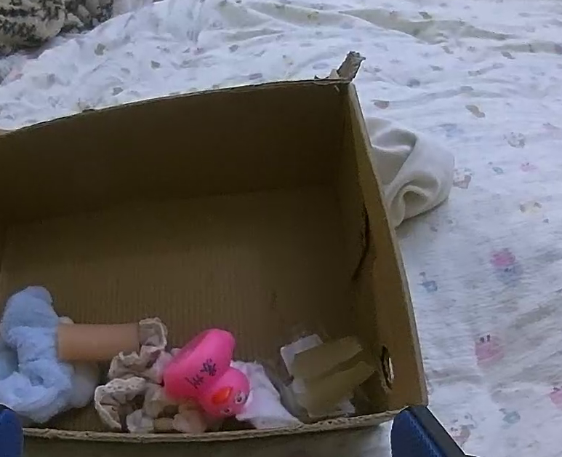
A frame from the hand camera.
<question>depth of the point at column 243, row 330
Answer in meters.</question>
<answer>approx. 0.283 meters</answer>
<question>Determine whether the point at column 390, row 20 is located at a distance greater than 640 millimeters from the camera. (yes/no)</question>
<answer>yes</answer>
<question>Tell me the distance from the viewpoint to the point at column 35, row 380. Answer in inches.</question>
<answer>approx. 8.7 inches</answer>
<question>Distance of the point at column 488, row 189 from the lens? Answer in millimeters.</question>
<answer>approx. 377 millimeters</answer>
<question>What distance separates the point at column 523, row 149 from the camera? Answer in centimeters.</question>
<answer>approx. 42.6 centimeters</answer>
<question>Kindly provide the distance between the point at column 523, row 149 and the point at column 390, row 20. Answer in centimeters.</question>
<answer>approx. 50.4 centimeters</answer>
